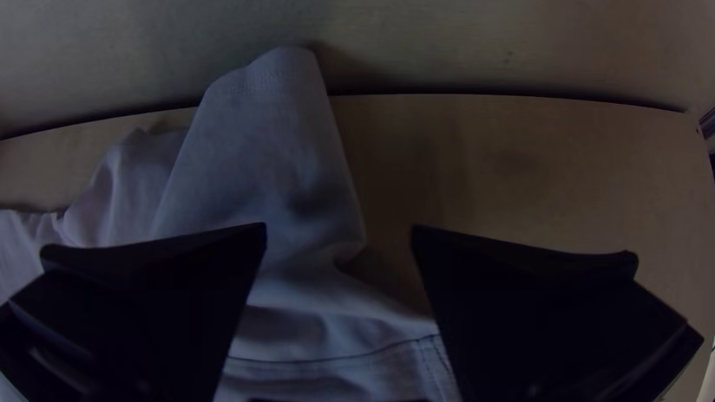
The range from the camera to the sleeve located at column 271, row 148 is 12.1 centimetres.
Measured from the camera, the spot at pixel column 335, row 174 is 12.2 centimetres away.
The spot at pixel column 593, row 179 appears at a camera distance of 13.4 centimetres.
